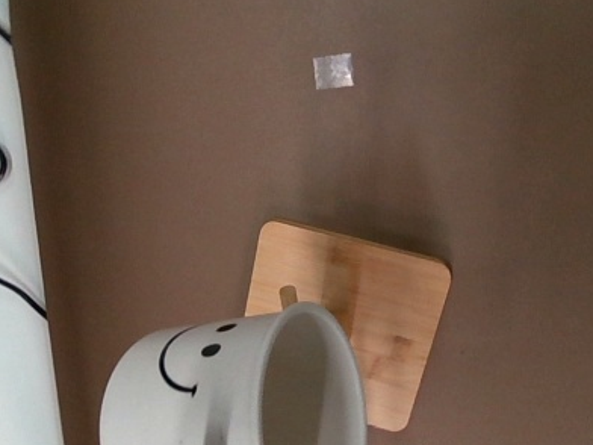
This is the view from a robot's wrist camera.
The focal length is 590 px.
- Tell me how far it is between the point at column 303, row 164 and the cup at pixel column 218, row 426. A rough figure will do. Use a full sentence.
- Measured in 3D, the distance from the point at column 303, row 164 to the cup at pixel column 218, row 426 is 305 mm.
- distance the point at column 484, row 409 and the point at column 335, row 252
A rough figure will do. Use a full sentence.
- The segment joining the point at column 484, row 409 and the point at column 335, row 252 has a length of 186 mm.
- how far is it the point at column 239, row 164 to the point at column 545, row 56
A rough figure will do. Use a full sentence.
- In the real scene, the point at column 239, row 164 and the point at column 545, row 56 are separated by 243 mm, point to point.
- Give me the range from the camera to the point at column 80, row 285. A rough figure will do. Use a full sentence.
- The distance between the camera and the point at column 80, row 285 comes out to 555 mm.
- The point at column 80, row 285 and the point at column 434, row 400: distance? A rough figure will do. Use a full sentence.
- The vector from the point at column 80, row 285 to the point at column 434, row 400 has a length of 344 mm.
- For this image, determine the depth of the cup at pixel column 218, row 426. A rough figure will do. Use a full sentence.
- The cup at pixel column 218, row 426 lies at roughly 201 mm from the camera.
- From the camera, how far is the point at column 545, row 56? A rough figure will do. Use a full sentence.
- The z-distance from the camera to the point at column 545, row 56 is 425 mm.
